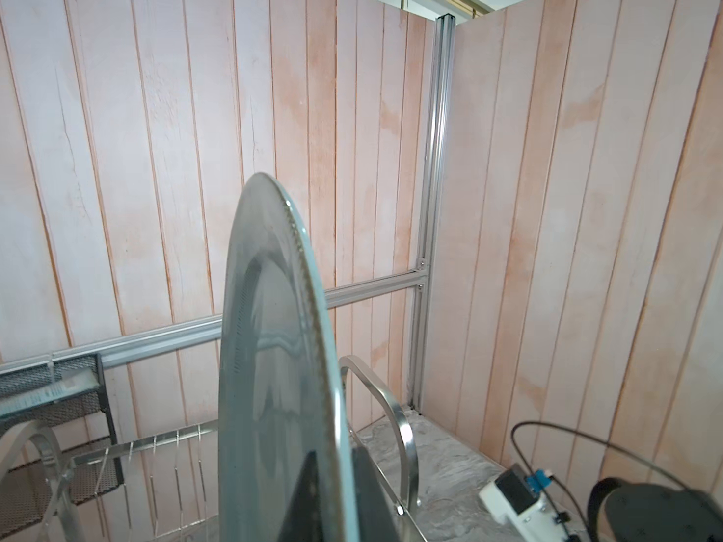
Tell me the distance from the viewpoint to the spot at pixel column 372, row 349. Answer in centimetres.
It's roughly 89.2 centimetres from the lens.

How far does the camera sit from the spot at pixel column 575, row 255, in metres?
Maybe 0.693 metres.

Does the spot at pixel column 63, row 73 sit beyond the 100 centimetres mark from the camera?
no

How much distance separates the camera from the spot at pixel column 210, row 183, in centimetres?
That's 55.0 centimetres.

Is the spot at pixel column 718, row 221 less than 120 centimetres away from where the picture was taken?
yes

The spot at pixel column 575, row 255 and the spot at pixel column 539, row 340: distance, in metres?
About 0.187 metres.

